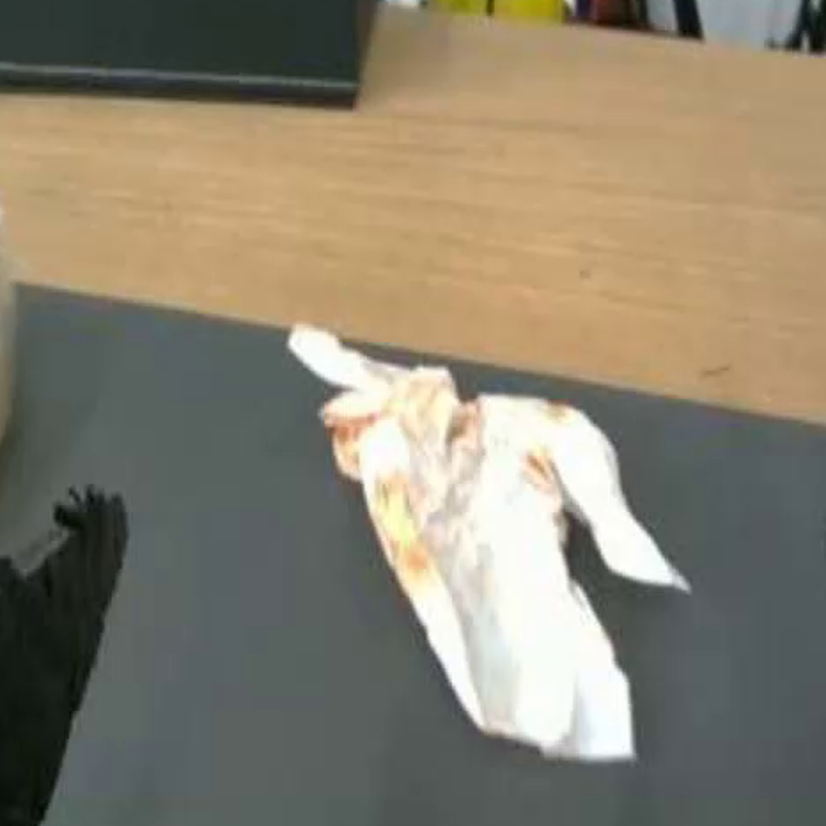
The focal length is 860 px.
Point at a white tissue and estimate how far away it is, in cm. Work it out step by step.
Location: (472, 484)
Edge pixels: (397, 576), (615, 465)
Span in the image = √((615 - 397)² + (576 - 465)²) = 245 px
Physical span ≈ 6.2 cm
Distance from the camera = focal length × physical span / span in the image = 860 × 6.2 / 245 = 21.8 cm
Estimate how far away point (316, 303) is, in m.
0.311
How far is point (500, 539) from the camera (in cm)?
21.5
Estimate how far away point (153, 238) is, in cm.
33.7
